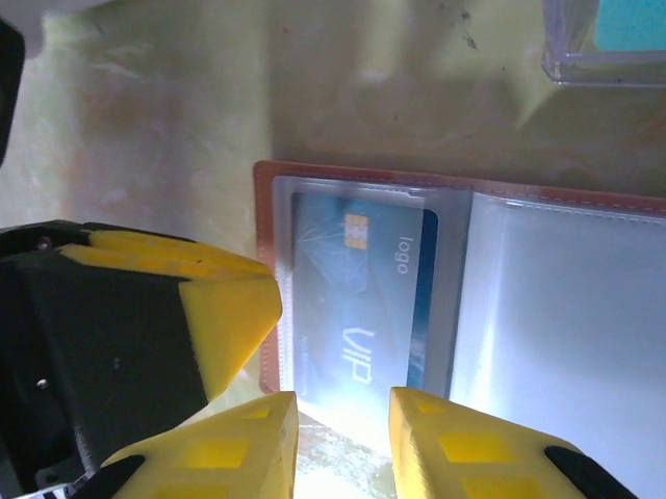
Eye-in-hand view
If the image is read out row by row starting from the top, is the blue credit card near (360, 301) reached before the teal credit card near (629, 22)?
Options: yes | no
no
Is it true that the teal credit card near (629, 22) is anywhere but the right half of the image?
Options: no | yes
no
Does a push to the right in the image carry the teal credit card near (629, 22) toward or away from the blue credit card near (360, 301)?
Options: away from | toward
away from
